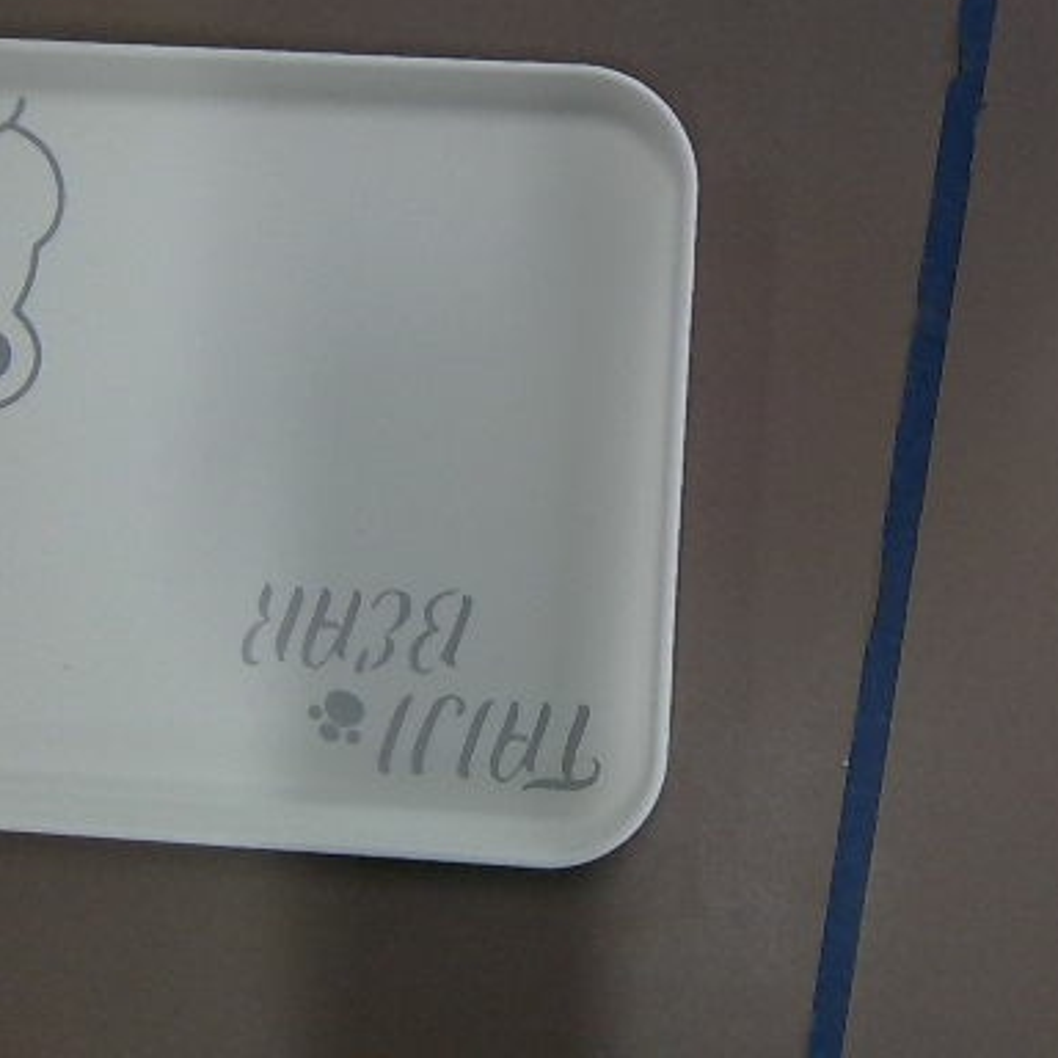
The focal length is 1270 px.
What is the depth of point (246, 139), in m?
0.363
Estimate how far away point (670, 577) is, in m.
0.360
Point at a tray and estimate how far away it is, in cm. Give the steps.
Location: (252, 381)
Opposite edges: (225, 843), (261, 53)
Size in the image = √((261 − 225)² + (843 − 53)²) = 791 px
Real size ≈ 22.5 cm
Distance = focal length × real size / size in the image = 1270 × 22.5 / 791 = 36.1 cm
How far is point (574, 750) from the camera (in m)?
0.364
